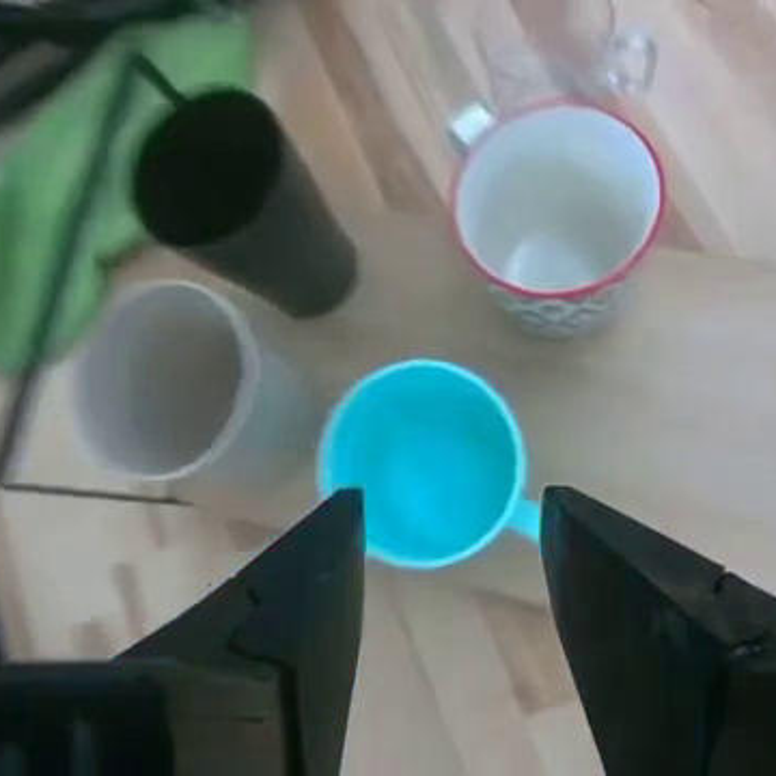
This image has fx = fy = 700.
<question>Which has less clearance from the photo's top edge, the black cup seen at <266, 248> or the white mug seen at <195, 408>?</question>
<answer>the black cup</answer>
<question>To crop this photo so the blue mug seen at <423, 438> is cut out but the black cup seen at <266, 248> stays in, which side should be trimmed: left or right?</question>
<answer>right</answer>
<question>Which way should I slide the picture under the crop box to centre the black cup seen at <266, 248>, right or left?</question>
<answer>right</answer>
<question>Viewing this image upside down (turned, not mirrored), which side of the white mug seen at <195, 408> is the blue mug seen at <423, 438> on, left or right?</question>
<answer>left</answer>
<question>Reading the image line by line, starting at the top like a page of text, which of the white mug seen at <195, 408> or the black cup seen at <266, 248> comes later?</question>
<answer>the white mug</answer>
